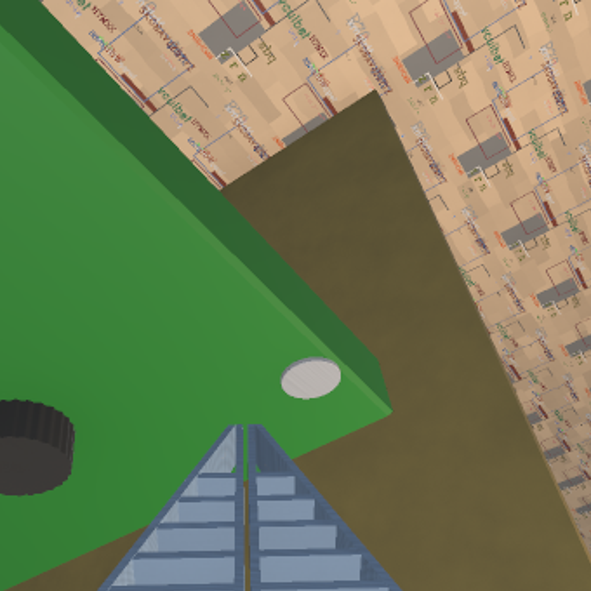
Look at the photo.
**Report the cap at x=16, y=447's offset above or below the gripper's aim line in the gripper's own frame. I need it in cm.**
down 4.0 centimetres

**Relative to the gripper, is the coin at x=310, y=378 on the left? True or false?**
false

**Camera view: the cap at x=16, y=447 left or right of the gripper?**
left

**What's the distance between the gripper's fingertips and the surface at x=122, y=423, in cm?**
approximately 9.9 centimetres

**Tell me whether the surface at x=292, y=343 sits left of the fingers. True or false?**
false

**remaining end effector advance to the coin at x=310, y=378, in cm?**
approximately 7.2 centimetres

